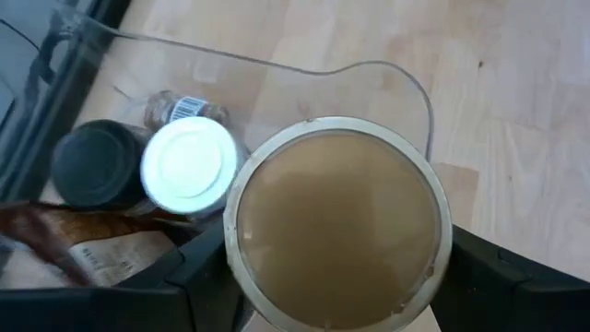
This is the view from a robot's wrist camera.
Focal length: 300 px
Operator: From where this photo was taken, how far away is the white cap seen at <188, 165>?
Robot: 0.133 metres
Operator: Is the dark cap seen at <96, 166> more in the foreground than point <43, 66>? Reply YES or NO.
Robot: YES
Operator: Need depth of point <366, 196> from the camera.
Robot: 0.078 metres
